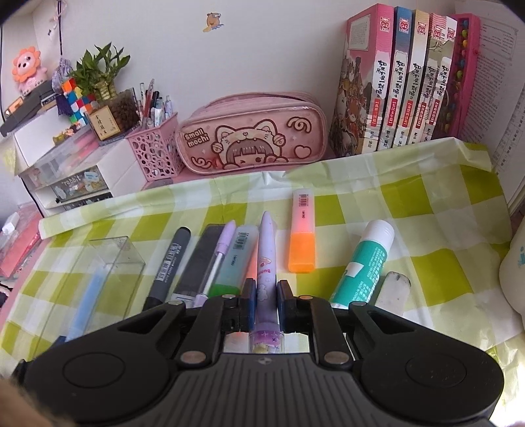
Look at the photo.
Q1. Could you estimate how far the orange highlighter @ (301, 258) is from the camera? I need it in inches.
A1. ~8.1 in

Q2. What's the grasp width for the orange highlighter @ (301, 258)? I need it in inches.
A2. ~0.9 in

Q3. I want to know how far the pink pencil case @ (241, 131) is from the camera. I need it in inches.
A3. ~12.3 in

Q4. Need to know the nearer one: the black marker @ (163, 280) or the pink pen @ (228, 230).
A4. The black marker

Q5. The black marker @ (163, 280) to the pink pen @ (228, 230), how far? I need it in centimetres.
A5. ~8.3 cm

